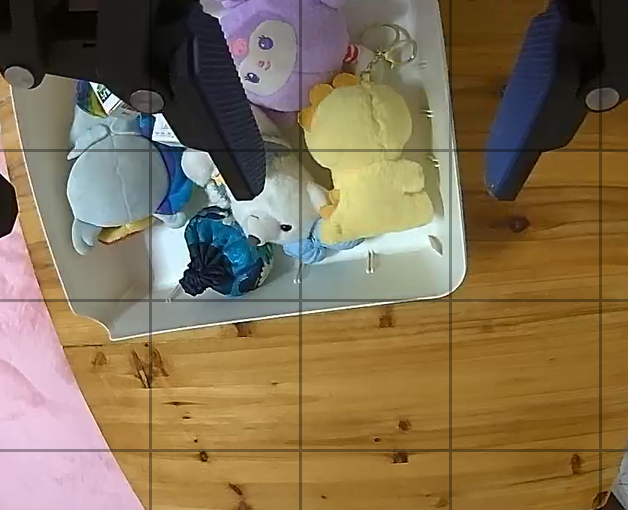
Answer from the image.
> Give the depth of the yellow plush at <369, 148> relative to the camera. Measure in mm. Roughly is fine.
Approximately 297 mm.
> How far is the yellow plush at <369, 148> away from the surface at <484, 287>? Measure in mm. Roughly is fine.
Approximately 177 mm.
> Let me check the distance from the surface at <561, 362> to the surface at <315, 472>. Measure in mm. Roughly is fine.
Approximately 301 mm.
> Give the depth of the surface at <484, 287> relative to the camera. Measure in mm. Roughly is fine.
Approximately 387 mm.
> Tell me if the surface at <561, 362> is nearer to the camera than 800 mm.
Yes.
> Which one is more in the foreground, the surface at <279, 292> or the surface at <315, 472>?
The surface at <279, 292>.
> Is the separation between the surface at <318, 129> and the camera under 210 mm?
No.
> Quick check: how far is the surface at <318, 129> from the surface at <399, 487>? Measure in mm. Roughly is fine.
Approximately 414 mm.
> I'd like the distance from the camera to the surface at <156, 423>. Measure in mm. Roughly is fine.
Approximately 493 mm.
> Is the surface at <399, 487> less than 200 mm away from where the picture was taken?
No.
